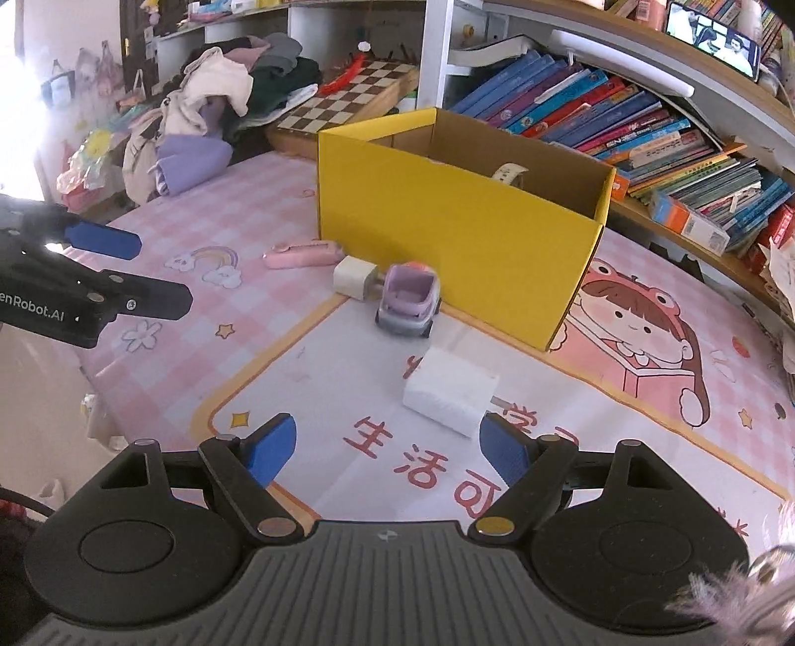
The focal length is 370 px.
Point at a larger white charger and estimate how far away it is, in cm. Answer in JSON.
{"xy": [450, 398], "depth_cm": 21.0}
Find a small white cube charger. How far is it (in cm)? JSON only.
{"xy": [352, 276], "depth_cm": 29.5}
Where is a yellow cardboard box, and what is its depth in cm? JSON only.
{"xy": [447, 224], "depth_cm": 26.4}
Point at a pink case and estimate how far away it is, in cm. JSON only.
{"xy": [303, 254], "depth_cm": 32.9}
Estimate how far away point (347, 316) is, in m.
0.294
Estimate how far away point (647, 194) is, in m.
0.472
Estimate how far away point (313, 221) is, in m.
0.401
